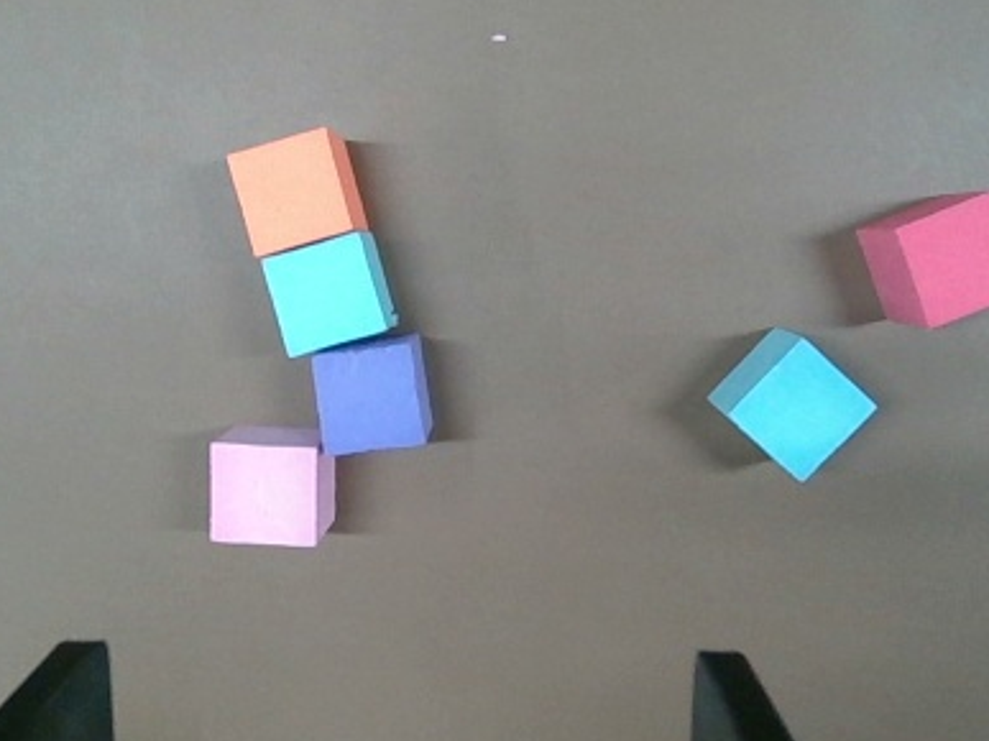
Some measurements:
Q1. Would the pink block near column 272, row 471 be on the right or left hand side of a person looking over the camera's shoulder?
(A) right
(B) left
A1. B

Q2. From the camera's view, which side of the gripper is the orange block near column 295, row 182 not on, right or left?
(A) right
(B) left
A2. A

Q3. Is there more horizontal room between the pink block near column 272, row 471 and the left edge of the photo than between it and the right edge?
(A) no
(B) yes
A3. A

